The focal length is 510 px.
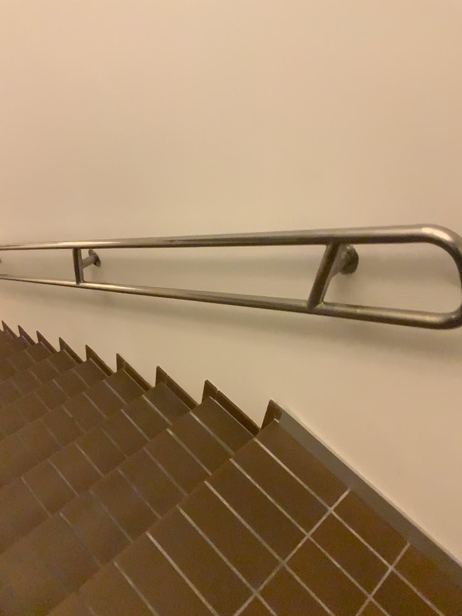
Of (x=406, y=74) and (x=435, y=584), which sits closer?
(x=406, y=74)

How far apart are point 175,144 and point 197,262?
1.22 feet

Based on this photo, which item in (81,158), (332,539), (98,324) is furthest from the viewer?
(98,324)

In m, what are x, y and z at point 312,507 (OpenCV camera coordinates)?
(0.23, 0.58, 1.43)

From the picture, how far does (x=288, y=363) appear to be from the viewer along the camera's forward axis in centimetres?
147

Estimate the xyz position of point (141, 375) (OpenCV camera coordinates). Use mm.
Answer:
(-392, 329, 2264)

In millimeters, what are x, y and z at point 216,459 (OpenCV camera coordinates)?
(-44, 518, 1667)

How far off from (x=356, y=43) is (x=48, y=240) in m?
1.85

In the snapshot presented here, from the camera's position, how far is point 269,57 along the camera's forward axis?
1059 millimetres

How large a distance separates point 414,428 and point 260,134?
78cm

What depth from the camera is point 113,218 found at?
1.85 metres

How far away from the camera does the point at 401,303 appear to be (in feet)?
3.57

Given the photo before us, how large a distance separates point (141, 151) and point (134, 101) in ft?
0.48

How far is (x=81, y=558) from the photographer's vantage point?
4.66ft

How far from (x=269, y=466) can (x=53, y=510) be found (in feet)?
2.37

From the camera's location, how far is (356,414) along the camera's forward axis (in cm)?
135

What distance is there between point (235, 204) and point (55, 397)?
1511mm

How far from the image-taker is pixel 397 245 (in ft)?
3.35

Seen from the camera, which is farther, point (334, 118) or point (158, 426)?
point (158, 426)

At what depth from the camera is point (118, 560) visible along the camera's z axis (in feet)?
4.18

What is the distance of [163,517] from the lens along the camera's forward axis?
4.52ft

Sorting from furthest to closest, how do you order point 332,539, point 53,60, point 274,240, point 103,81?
point 53,60 > point 103,81 > point 332,539 > point 274,240

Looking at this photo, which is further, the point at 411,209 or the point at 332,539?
the point at 332,539
